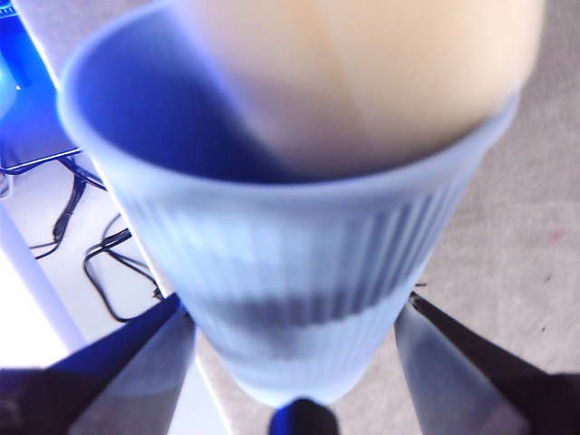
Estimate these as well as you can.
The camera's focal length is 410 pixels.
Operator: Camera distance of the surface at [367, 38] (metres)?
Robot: 0.133 m
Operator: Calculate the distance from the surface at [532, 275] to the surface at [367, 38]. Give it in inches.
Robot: 9.4 in
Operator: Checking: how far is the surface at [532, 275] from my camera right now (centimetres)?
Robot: 29.3 cm
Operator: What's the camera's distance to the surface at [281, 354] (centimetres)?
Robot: 9.9 cm
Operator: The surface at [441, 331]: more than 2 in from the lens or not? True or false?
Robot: true
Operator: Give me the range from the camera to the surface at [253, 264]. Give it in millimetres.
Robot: 77 mm
